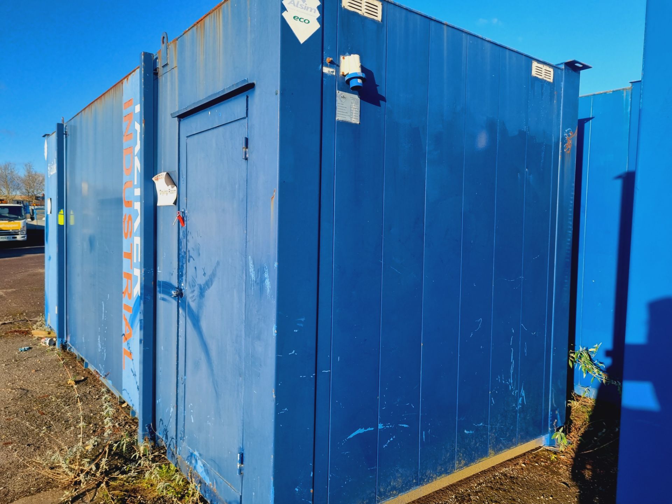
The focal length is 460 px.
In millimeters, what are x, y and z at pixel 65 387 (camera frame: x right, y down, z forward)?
(-2789, 1397, 4750)

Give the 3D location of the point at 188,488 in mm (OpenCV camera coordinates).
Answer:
(-930, 1493, 2912)

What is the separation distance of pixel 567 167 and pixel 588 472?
2.22m

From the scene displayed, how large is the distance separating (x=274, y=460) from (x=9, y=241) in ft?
78.6

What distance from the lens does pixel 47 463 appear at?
3201mm

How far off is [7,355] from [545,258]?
20.4 ft

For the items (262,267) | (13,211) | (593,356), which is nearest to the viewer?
(262,267)

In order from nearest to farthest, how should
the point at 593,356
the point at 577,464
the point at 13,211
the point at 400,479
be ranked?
the point at 400,479 < the point at 577,464 < the point at 593,356 < the point at 13,211

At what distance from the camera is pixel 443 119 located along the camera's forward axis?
2822 millimetres

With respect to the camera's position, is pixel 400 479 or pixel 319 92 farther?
pixel 400 479

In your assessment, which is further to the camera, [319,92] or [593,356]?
[593,356]

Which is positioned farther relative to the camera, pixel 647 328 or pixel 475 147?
pixel 475 147

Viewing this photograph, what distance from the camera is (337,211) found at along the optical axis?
243 cm

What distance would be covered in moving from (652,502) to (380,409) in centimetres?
141

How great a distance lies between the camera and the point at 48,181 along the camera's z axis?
21.4 feet

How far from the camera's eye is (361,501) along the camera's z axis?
102 inches

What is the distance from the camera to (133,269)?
380 cm

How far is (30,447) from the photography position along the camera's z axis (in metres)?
3.50

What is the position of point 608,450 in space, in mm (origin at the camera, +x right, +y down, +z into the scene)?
(2106, 1536, 3564)

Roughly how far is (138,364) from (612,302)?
4177 millimetres

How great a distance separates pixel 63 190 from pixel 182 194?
3.77 meters

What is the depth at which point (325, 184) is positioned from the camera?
239 cm

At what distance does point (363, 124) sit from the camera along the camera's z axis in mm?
2500
